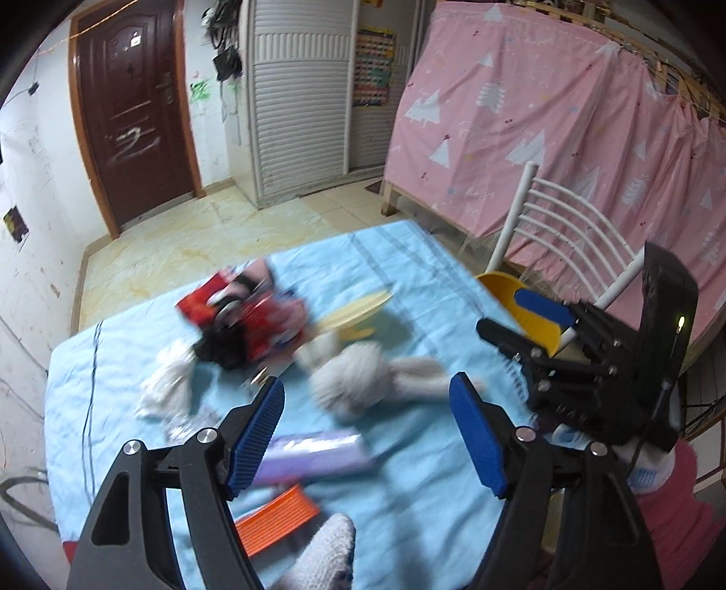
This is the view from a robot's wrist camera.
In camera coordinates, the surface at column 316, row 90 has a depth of 138 cm.
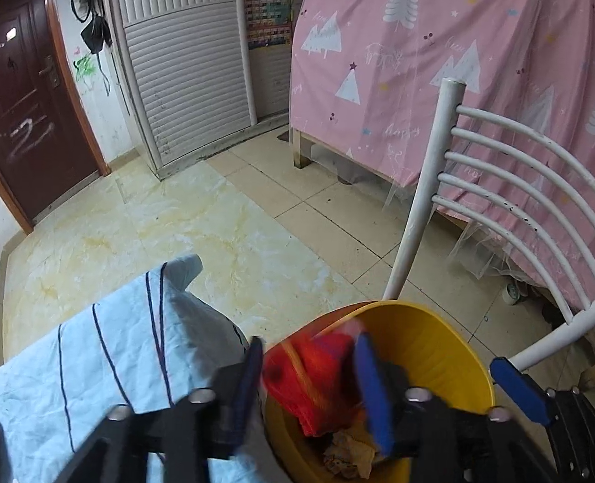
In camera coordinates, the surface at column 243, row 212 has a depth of 139 cm.
